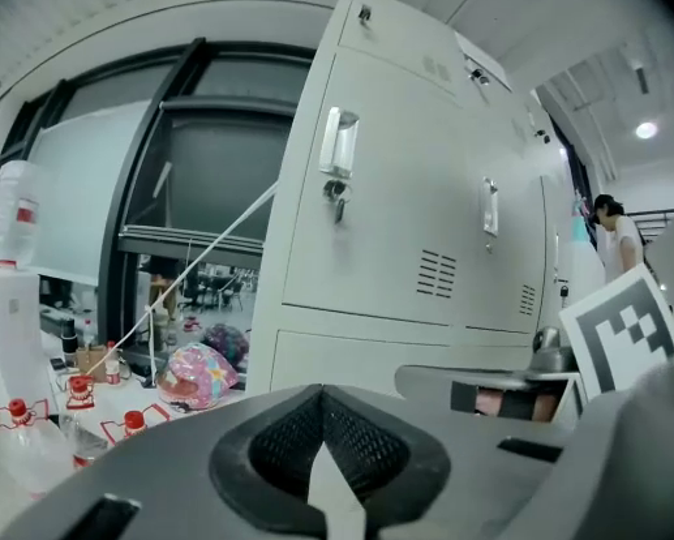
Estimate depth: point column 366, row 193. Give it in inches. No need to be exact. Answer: From the lens, point column 366, row 193 is about 10 inches away.
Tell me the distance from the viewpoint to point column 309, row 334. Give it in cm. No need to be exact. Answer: Along the camera's viewing axis, point column 309, row 334 is 22 centimetres out.
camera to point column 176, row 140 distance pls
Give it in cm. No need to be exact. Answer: The depth of point column 176, row 140 is 87 centimetres.
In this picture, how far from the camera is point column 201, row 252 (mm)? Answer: In this image, the depth of point column 201, row 252 is roughly 796 millimetres.
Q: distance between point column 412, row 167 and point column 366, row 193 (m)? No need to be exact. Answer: The distance from point column 412, row 167 to point column 366, row 193 is 0.09 metres.
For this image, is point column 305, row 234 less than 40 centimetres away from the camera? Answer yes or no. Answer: yes
